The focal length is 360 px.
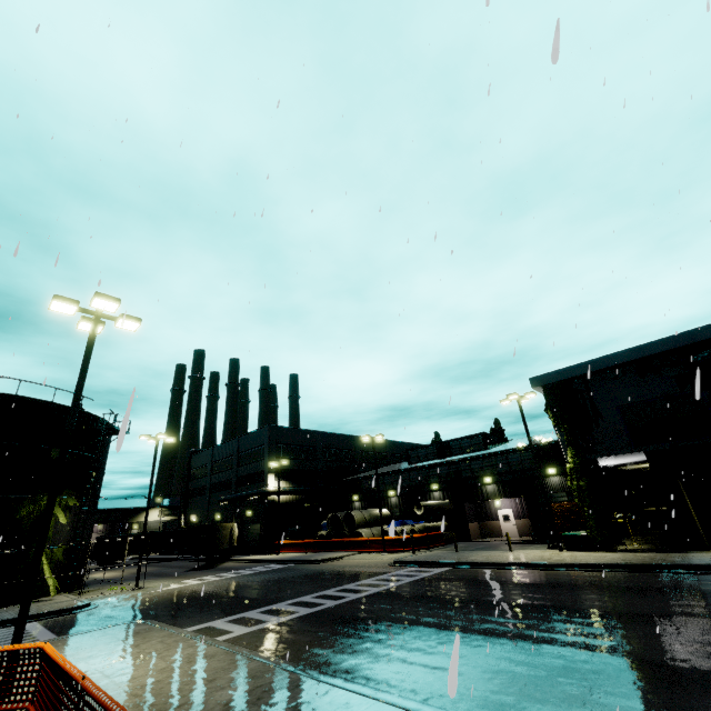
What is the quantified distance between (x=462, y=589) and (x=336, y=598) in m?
5.59

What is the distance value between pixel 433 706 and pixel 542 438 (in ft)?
119

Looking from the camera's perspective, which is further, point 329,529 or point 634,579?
point 329,529

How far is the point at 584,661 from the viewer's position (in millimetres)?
7641

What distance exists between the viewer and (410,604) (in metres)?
13.6

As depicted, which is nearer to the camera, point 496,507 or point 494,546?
point 494,546

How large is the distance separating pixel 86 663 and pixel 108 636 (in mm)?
3088

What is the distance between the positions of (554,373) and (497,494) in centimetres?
1597

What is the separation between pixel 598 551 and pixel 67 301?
90.8ft

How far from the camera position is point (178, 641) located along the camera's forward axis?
1075 cm

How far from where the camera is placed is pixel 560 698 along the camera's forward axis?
6.33m

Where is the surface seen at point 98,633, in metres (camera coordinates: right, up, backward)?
(-9.04, -9.79, -12.50)

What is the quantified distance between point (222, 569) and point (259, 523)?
1244cm

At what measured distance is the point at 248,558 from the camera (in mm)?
37062

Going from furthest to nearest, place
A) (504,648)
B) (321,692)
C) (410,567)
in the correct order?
(410,567), (504,648), (321,692)

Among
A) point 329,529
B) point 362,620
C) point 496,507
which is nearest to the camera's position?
point 362,620

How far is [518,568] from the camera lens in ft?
61.3

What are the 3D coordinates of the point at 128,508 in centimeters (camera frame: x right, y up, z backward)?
(-4573, -3075, -7156)

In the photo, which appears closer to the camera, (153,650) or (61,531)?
(153,650)

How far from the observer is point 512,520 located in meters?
34.3

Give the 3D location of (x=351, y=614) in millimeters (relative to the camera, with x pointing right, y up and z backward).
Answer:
(-142, -9475, -12984)

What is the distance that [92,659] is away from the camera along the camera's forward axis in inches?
388

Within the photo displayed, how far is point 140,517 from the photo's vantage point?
72.6m
